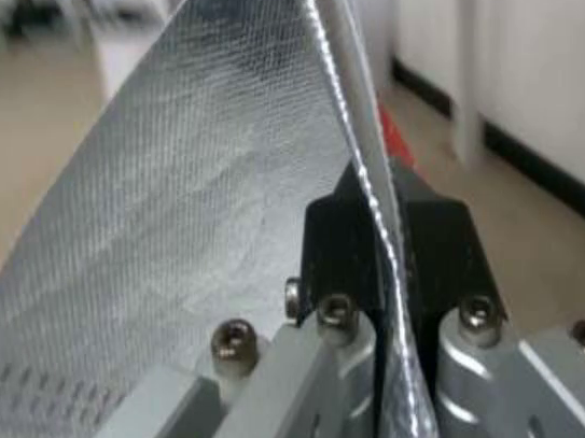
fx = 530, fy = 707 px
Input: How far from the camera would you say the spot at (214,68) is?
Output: ~6 in
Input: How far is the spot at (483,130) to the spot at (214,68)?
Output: ~43 in
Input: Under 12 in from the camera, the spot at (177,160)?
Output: yes
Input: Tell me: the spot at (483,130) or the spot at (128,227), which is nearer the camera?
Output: the spot at (128,227)
